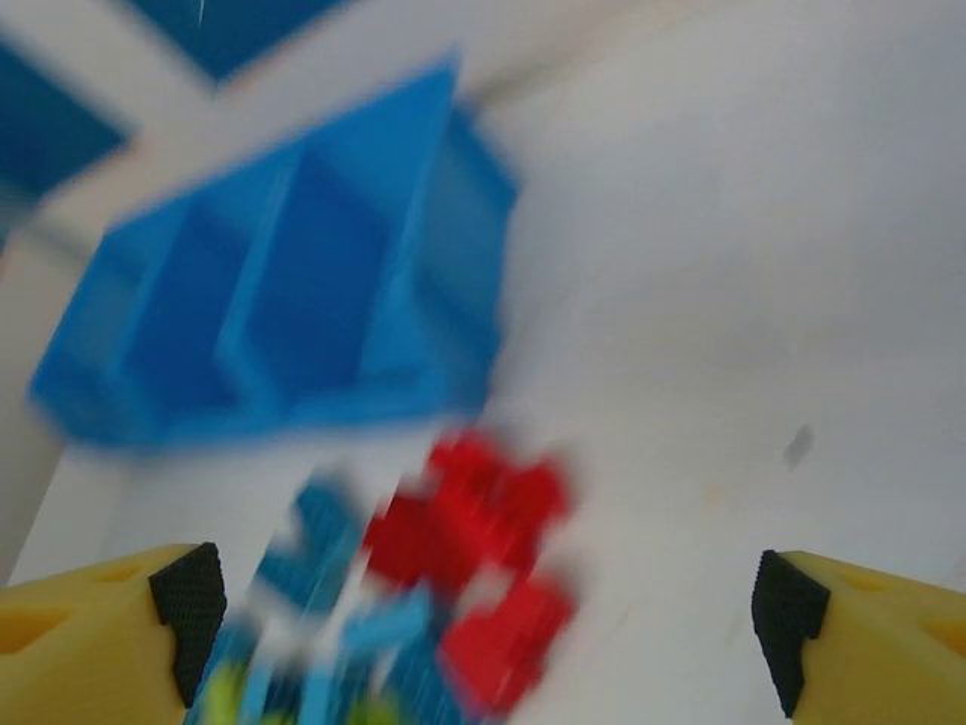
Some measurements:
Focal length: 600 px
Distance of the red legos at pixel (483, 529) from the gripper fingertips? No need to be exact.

23cm

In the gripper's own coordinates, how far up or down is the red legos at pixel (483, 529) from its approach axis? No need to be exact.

down: 15cm

